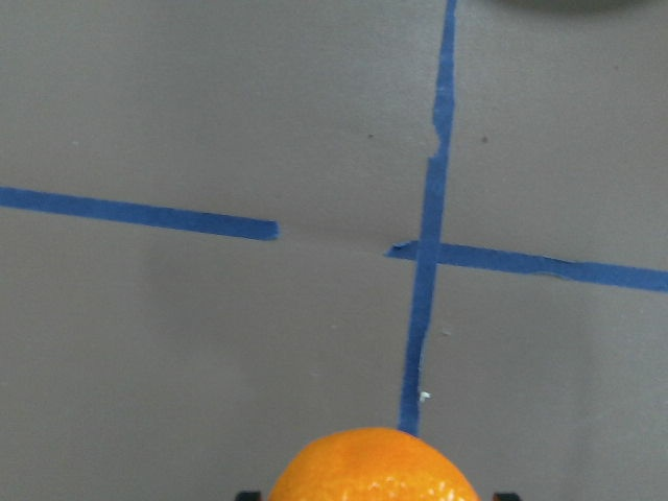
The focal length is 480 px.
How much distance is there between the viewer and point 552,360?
226 millimetres

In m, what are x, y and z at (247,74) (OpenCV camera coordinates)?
(-0.044, -0.087, 0.240)

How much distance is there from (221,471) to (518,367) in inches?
5.79

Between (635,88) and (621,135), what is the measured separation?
25mm

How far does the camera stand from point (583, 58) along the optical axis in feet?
0.78

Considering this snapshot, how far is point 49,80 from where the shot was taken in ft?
0.80

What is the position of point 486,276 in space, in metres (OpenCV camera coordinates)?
(0.072, 0.013, 0.230)

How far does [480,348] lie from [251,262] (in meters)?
0.12

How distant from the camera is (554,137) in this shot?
0.767 feet

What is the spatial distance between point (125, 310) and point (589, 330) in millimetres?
221

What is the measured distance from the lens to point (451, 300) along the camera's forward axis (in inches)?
9.02

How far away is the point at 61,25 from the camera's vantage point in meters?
0.24

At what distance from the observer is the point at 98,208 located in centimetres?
23.7

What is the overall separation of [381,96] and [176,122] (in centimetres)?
10.2

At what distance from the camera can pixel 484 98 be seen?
0.24 meters

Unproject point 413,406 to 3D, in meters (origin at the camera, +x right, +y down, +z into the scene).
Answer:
(0.037, 0.074, 0.225)

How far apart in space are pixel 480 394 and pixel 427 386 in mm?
25

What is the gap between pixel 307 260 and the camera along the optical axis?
233 mm
